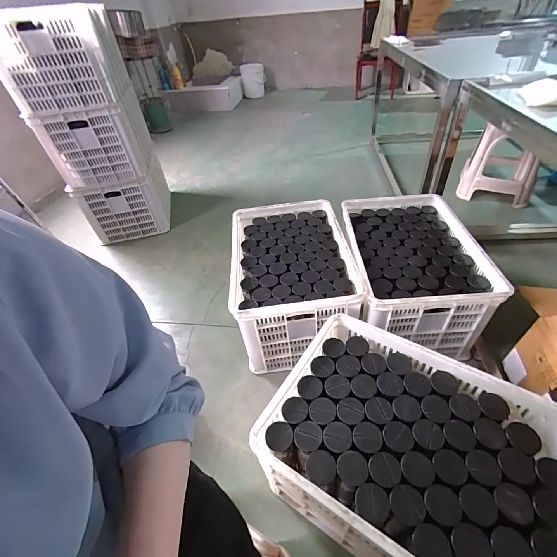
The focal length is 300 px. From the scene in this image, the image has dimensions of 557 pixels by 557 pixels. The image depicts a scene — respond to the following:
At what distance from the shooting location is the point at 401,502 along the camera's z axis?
0.558 m

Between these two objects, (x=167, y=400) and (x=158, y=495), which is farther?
(x=167, y=400)

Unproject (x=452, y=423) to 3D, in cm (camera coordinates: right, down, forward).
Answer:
(38.2, 31.7, 64.0)

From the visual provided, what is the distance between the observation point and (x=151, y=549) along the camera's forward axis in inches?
9.67

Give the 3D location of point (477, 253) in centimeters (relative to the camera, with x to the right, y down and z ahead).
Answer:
(67.8, -8.3, 99.0)

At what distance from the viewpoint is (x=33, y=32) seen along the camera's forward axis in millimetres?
1180

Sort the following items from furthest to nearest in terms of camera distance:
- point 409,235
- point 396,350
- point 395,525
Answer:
point 409,235 > point 396,350 > point 395,525

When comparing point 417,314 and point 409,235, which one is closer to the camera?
point 417,314

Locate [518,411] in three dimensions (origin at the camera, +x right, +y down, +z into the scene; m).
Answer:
(0.567, 0.314, 0.683)

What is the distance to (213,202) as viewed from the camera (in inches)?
82.68

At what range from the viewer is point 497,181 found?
1624mm

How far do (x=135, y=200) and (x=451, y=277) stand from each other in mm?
1584

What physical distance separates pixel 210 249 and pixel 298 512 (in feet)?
4.497

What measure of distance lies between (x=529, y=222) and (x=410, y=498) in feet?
5.107

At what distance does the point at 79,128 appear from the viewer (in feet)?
4.641

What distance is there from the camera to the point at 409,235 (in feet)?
3.693

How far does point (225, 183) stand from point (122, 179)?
31.77 inches

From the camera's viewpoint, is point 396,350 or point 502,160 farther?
point 502,160

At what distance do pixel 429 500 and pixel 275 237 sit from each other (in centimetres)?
92.8

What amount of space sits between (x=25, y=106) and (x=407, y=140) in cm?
235.4

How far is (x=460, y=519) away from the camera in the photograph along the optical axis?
53.0cm

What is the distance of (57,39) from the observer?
3.924 ft

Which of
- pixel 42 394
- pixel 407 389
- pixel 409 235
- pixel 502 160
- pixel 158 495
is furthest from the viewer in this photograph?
pixel 502 160
